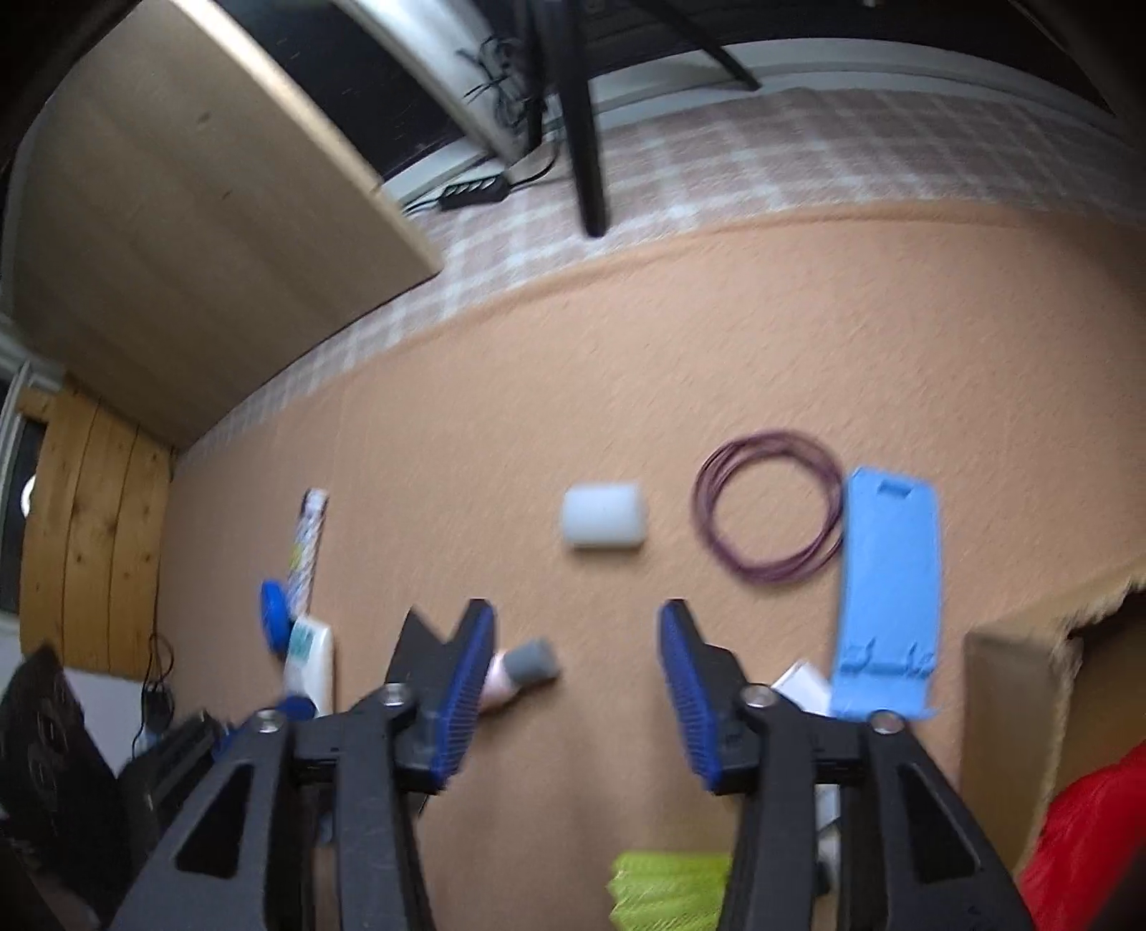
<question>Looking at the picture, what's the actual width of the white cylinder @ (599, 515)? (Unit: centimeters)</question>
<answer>3.1</answer>
